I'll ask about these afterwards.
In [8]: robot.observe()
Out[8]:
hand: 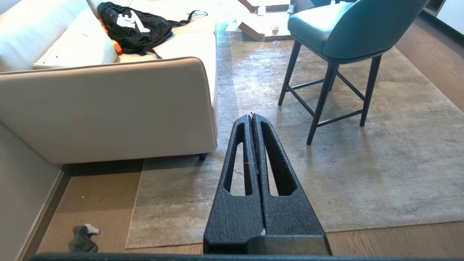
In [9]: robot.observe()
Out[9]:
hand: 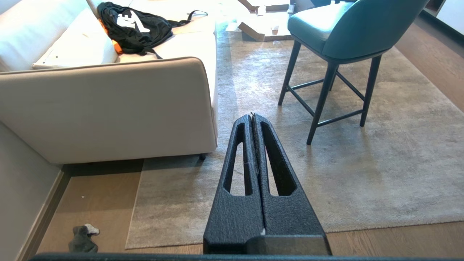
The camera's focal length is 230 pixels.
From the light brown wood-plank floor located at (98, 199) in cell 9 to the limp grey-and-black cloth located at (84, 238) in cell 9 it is 22 centimetres.
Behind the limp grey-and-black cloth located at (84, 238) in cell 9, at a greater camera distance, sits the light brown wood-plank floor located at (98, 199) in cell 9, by 18 centimetres.
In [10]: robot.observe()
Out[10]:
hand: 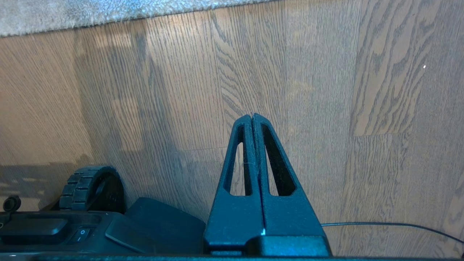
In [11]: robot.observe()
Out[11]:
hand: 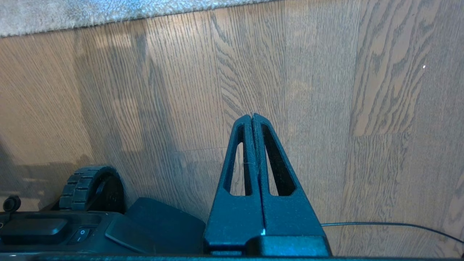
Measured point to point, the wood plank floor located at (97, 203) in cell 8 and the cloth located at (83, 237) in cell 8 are 20 centimetres apart.
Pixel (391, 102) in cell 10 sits 45 centimetres from the camera.
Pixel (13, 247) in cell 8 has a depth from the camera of 97 centimetres.
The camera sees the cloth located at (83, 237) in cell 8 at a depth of 102 centimetres.
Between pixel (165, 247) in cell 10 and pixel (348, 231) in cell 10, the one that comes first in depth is pixel (165, 247) in cell 10.
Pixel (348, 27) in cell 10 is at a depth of 40 centimetres.
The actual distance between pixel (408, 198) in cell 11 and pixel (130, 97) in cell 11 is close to 66 centimetres.
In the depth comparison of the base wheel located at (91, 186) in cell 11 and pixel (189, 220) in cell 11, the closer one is the base wheel located at (91, 186) in cell 11.
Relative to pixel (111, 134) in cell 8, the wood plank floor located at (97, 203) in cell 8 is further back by 17 centimetres.
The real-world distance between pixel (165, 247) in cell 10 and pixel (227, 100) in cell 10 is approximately 29 centimetres.
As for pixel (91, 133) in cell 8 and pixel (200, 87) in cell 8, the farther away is pixel (91, 133) in cell 8.
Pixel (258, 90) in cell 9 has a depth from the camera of 169 centimetres.
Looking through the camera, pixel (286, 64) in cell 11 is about 43 centimetres away.
